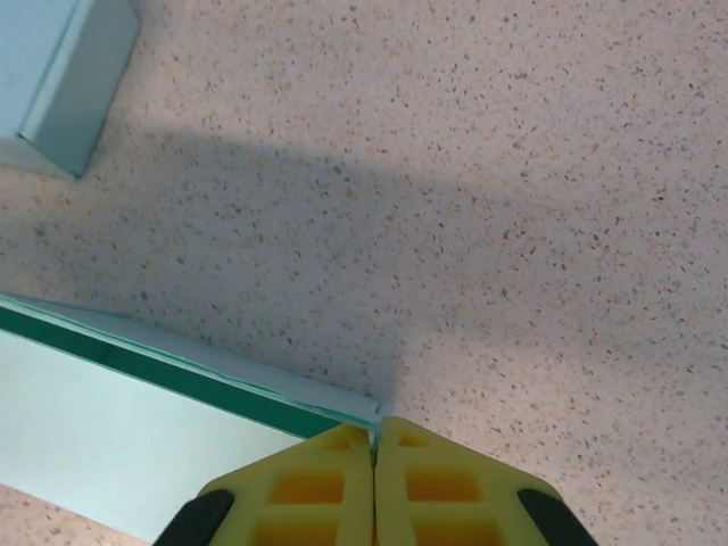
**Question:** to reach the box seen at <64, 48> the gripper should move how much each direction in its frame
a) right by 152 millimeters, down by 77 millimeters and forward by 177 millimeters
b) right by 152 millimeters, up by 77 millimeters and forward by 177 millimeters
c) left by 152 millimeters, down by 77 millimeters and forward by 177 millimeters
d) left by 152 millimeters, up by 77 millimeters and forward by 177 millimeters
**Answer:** d

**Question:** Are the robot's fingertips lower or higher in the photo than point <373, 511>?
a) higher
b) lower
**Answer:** a

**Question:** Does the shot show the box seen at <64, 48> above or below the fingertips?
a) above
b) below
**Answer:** a

